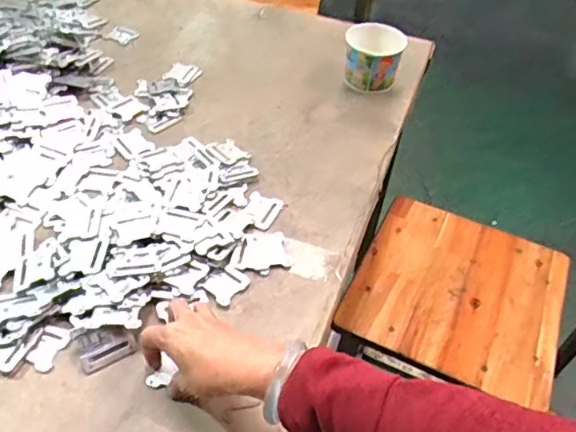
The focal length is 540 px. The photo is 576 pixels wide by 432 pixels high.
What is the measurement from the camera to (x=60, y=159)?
2.247 feet

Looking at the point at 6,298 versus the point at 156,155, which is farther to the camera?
the point at 156,155

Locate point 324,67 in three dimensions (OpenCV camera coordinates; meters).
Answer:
(0.061, -0.249, 0.898)

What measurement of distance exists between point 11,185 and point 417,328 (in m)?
0.55

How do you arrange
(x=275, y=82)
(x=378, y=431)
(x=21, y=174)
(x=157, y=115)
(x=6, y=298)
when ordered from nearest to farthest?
(x=378, y=431) → (x=6, y=298) → (x=21, y=174) → (x=157, y=115) → (x=275, y=82)

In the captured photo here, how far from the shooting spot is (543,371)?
717mm

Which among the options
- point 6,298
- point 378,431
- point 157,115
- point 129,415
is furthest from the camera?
point 157,115

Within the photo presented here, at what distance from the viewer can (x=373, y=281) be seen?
2.626 ft

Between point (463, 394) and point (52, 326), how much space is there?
0.39 metres

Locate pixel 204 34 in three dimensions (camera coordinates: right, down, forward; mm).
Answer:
(-147, -318, 938)

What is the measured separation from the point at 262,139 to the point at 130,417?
0.41m

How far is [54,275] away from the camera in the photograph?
54.9cm

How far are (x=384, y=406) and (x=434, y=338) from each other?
0.41 metres

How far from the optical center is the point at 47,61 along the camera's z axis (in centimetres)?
77.5

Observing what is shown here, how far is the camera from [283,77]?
0.87 m

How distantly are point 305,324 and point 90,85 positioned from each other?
1.669 ft

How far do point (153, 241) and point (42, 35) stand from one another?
436 mm

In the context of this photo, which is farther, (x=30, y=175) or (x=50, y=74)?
(x=50, y=74)

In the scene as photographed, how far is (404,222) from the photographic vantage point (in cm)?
88.1

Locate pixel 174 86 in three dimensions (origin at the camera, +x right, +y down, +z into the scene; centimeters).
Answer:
(-17.3, -19.7, 81.1)

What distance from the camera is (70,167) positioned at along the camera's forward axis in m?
0.68

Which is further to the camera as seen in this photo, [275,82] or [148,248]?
[275,82]

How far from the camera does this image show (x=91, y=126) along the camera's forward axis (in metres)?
0.74
